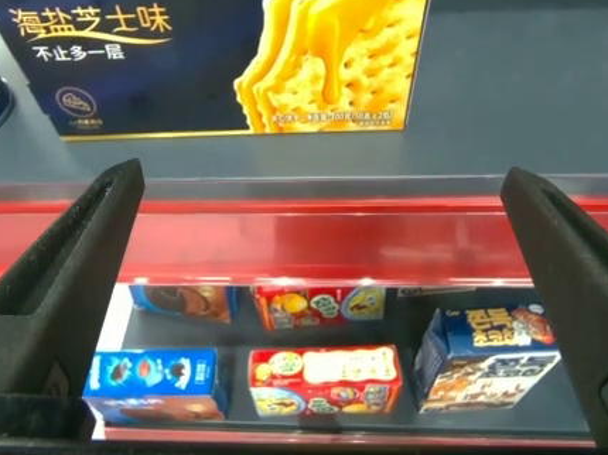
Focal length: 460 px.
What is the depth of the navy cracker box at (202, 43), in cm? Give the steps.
Actual size ≈ 16.5 cm
Edge pixels: (7, 43), (419, 43)
Size in the image = 419 - 7 = 412 px
Depth = focal length · actual size / size in the image = 460 · 16.5 / 412 = 18.4 cm
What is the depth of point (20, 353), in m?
0.071
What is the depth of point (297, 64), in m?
0.181
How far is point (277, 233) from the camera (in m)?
0.204
